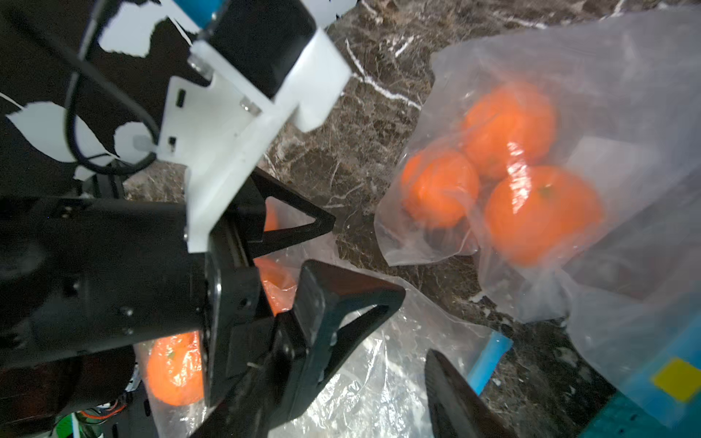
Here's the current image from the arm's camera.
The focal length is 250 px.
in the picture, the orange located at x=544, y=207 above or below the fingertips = above
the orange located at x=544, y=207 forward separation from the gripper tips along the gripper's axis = 10.6 cm
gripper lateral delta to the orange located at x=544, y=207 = right: 14.4 cm
